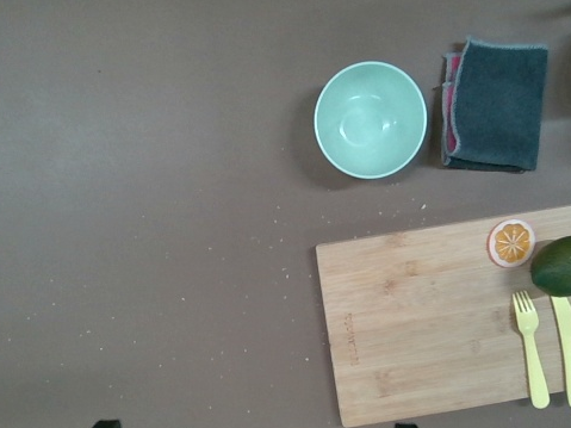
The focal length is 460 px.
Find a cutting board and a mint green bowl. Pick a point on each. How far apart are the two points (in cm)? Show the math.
Cutting board: at (426, 341), depth ≈ 56.8 cm
Mint green bowl: at (370, 116), depth ≈ 52.1 cm
Offset across the image ≈ 27.4 cm
Depth offset = 56.8 - 52.1 = 4.7 cm
Distance = √(offset across the image² + depth offset²) = √(27.4² + 4.7²) = 27.8 cm
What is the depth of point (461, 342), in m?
0.570
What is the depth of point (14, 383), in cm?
58.1
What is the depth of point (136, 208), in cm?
54.8
